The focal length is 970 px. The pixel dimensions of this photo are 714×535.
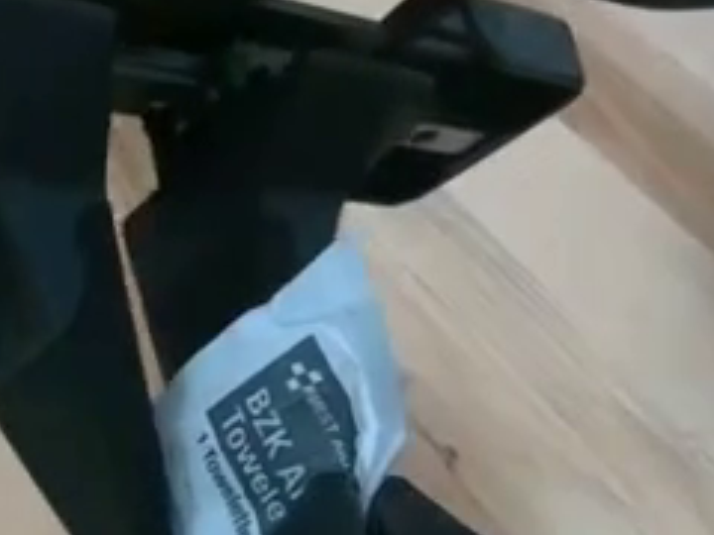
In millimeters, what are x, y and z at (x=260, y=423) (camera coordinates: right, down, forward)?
(-13, 22, 131)

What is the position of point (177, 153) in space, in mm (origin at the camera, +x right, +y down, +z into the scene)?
(-32, -20, 168)

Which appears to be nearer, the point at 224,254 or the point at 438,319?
the point at 224,254

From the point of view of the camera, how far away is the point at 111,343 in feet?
0.402

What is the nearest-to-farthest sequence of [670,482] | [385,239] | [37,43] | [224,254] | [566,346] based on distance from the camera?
[37,43] < [224,254] < [670,482] < [566,346] < [385,239]

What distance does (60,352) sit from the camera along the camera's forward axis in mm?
118

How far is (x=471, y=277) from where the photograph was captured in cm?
29.3

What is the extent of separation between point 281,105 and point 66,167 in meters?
0.037

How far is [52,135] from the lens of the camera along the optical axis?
121mm

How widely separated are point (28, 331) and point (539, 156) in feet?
0.730

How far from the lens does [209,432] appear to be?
0.438 feet

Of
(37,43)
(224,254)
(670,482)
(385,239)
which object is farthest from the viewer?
(385,239)

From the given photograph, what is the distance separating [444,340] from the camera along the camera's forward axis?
0.925 feet

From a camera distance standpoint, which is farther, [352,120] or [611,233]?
[611,233]

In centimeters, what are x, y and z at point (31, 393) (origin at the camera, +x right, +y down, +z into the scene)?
(-4.2, 1.6, 12.2)

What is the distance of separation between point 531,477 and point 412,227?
90 mm

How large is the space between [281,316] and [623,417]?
153mm

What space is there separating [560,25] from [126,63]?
0.275ft

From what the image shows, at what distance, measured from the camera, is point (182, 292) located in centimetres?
15.9

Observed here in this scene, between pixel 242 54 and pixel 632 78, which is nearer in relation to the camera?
pixel 242 54

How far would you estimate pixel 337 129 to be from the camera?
152 mm

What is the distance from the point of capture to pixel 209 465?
132mm

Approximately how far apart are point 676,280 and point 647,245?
15mm
